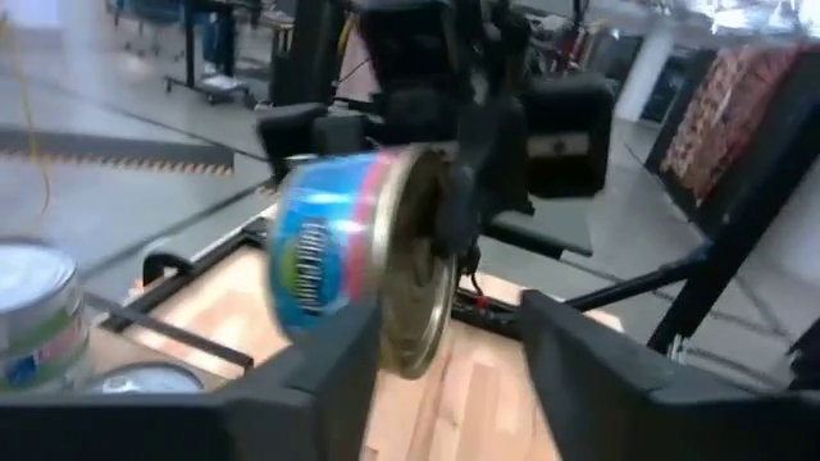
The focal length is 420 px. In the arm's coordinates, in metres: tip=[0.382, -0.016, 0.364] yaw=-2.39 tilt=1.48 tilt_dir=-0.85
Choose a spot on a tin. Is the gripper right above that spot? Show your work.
Tin: pixel (346, 256)
Going straight down, the gripper lands: below the picture
Gap right in the picture ≈ -0.030 m
Gap up in the picture ≈ 0.016 m
Picture right, in the arm's axes = (cos(yaw), sin(yaw)) = (cos(-2.39), sin(-2.39)) = (-0.731, -0.683)
Picture up, in the arm's axes = (-sin(yaw), cos(yaw)) = (0.683, -0.731)
Move = gap right * picture right + gap up * picture up = -0.030 * (-0.731, -0.683) + 0.016 * (0.683, -0.731) = (0.033, 0.009) m
New position = tip + move = (0.382, -0.016) + (0.033, 0.009) = (0.415, -0.007) m
Distance to move = sqrt(0.033^2 + 0.009^2) = 0.034 m
Lined up (within 0.02 m)? 0.034 >= 0.02, so no
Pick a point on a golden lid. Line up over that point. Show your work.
Golden lid: pixel (417, 295)
Going straight down, the gripper lands: below the picture
Gap right in the picture ≈ -0.003 m
Gap up in the picture ≈ 0.035 m
Picture right, in the arm's axes = (cos(yaw), sin(yaw)) = (cos(-2.39), sin(-2.39)) = (-0.731, -0.683)
Picture up, in the arm's axes = (-sin(yaw), cos(yaw)) = (0.683, -0.731)
Move = gap right * picture right + gap up * picture up = -0.003 * (-0.731, -0.683) + 0.035 * (0.683, -0.731) = (0.026, -0.024) m
New position = tip + move = (0.382, -0.016) + (0.026, -0.024) = (0.408, -0.040) m
Distance to move = sqrt(0.026^2 + (-0.024)^2) = 0.035 m
Lined up before moving (within 0.02 m)? 0.035 >= 0.02, so no
